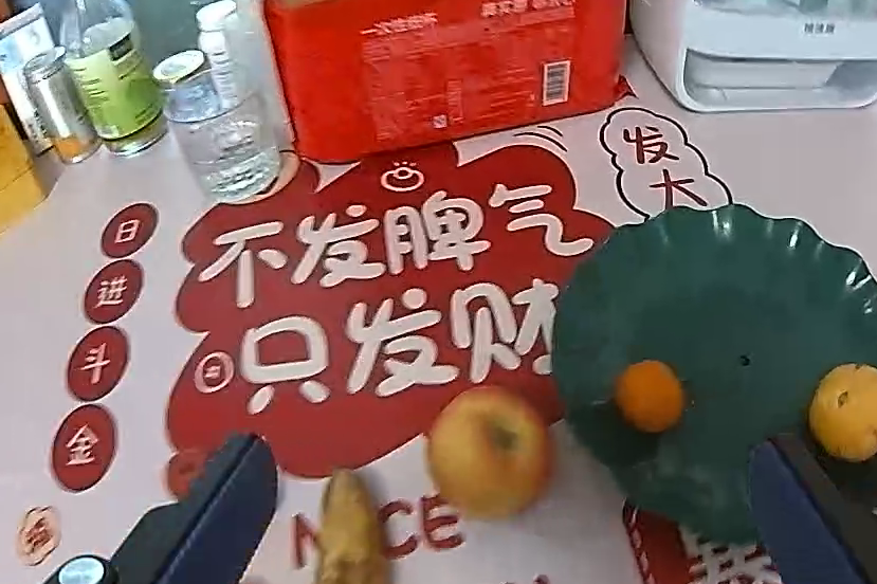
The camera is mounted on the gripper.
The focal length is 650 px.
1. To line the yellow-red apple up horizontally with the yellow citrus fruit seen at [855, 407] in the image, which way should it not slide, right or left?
left
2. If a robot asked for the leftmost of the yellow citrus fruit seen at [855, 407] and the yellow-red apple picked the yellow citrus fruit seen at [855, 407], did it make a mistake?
yes
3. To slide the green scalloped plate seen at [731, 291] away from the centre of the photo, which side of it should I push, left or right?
left
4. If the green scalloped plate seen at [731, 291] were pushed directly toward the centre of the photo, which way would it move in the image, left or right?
left
